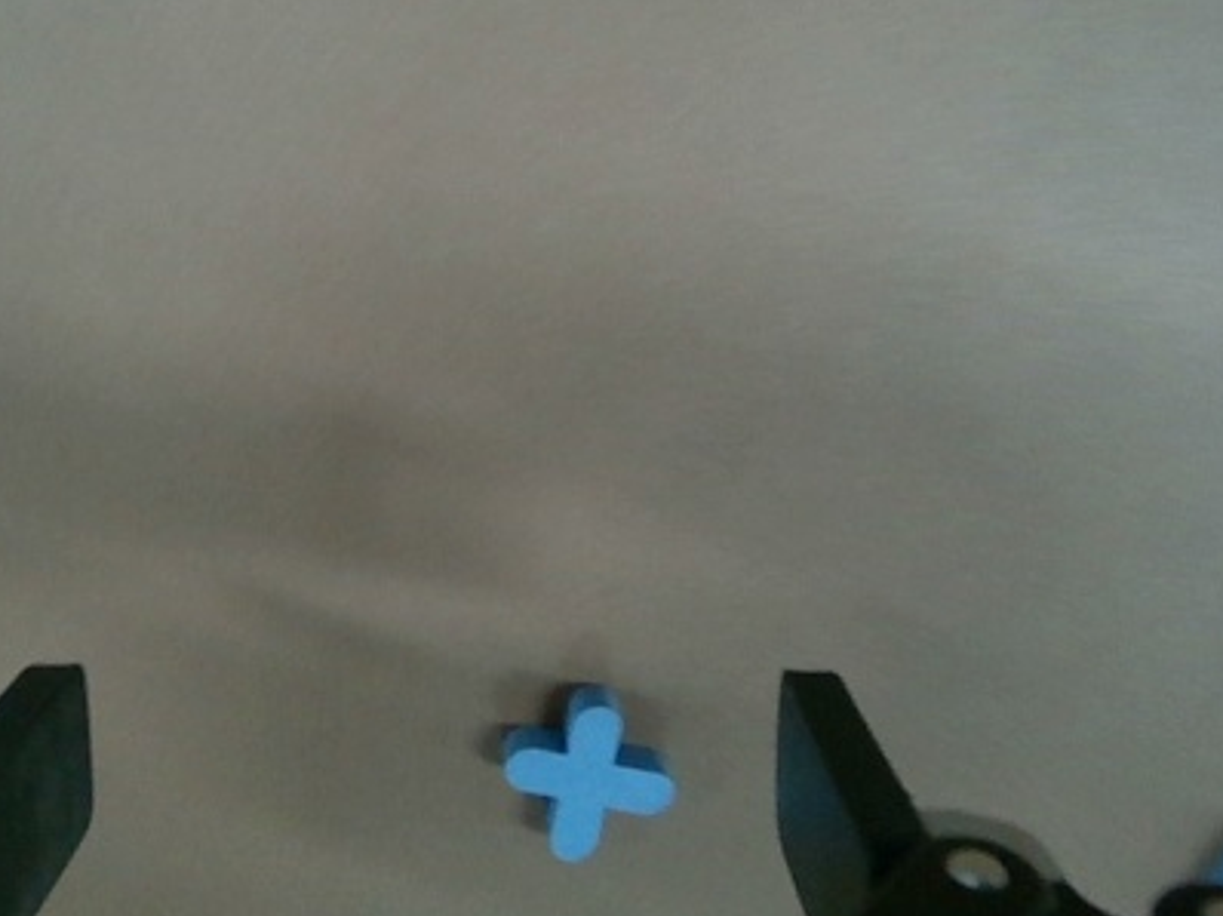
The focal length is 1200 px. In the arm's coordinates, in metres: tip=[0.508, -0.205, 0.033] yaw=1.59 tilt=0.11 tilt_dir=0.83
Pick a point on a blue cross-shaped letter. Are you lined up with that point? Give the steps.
Blue cross-shaped letter: at (591, 776)
Where the gripper would land: (428, 611)
Error right in the picture ≈ 0.027 m
Error up in the picture ≈ -0.031 m
Picture right, in the arm's axes = (cos(yaw), sin(yaw)) = (cos(1.59), sin(1.59)) = (-0.019, 1.000)
Picture up, in the arm's axes = (-sin(yaw), cos(yaw)) = (-1.000, -0.019)
Move = error right * picture right + error up * picture up = 0.027 * (-0.019, 1.000) + (-0.031) * (-1.000, -0.019) = (0.030, 0.028) m
Goal = tip + move = (0.508, -0.205) + (0.030, 0.028) = (0.538, -0.177) m
Length of the move = sqrt(0.030^2 + 0.028^2) = 0.041 m
Lined up (within 0.02 m)? 0.041 >= 0.02, so no
